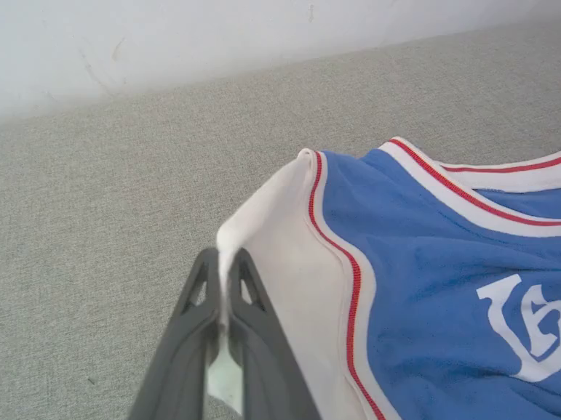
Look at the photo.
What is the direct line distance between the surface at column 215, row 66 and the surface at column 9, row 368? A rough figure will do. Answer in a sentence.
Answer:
In the real scene, the surface at column 215, row 66 and the surface at column 9, row 368 are separated by 0.38 meters, point to point.
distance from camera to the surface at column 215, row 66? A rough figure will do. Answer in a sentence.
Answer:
Along the camera's viewing axis, the surface at column 215, row 66 is 0.44 meters out.
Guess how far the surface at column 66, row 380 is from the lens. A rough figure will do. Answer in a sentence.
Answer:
The range from the camera to the surface at column 66, row 380 is 0.18 meters.
